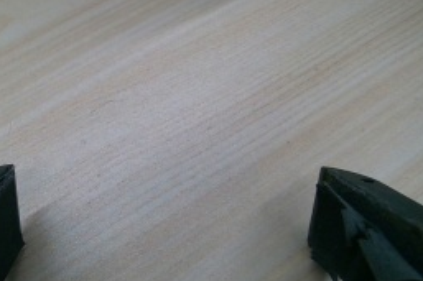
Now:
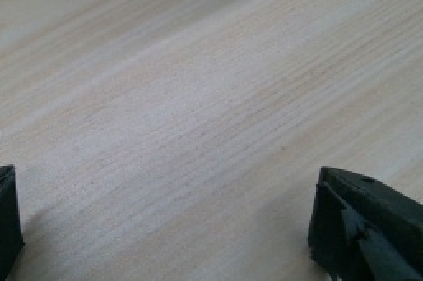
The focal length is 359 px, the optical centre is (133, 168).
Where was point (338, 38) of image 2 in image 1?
[342, 35]
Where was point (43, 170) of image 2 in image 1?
[51, 162]
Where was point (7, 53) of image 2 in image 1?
[14, 47]
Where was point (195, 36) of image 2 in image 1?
[200, 32]
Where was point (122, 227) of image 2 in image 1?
[129, 219]
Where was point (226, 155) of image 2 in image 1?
[232, 148]
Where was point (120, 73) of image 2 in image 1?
[127, 67]
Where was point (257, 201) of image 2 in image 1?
[263, 194]
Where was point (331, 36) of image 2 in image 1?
[336, 33]
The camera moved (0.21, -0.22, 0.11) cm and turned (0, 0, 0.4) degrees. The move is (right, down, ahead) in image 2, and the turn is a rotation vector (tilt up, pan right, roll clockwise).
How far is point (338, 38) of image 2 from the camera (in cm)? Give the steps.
Same point in image 1: (342, 35)
Lens distortion: small
With the camera's turn undone = (342, 35) rotated by (0, 0, -0.4) degrees = (341, 34)
Disparity in y = 34 - 38 = -4 px, too small to triangulate
Depth ≈ 13.8 cm
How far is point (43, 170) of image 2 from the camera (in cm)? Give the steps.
Same point in image 1: (51, 162)
Lens distortion: small
With the camera's turn undone = (51, 162) rotated by (0, 0, -0.4) degrees = (51, 163)
Disparity in x = 51 - 43 = 8 px, too small to triangulate
Depth ≈ 11.2 cm
